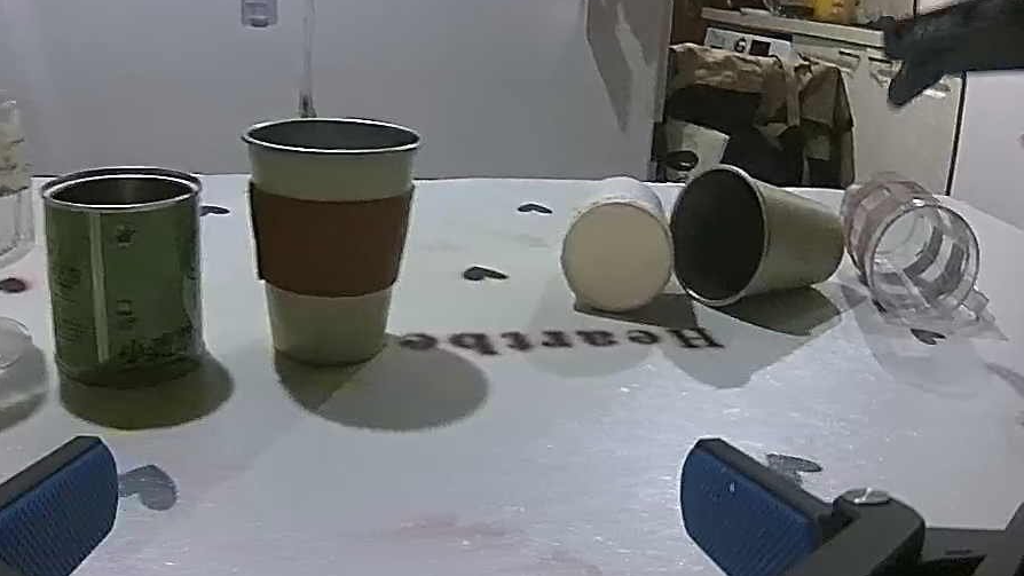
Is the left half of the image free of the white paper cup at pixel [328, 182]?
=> no
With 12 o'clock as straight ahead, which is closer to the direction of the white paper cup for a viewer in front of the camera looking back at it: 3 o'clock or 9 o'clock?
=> 3 o'clock
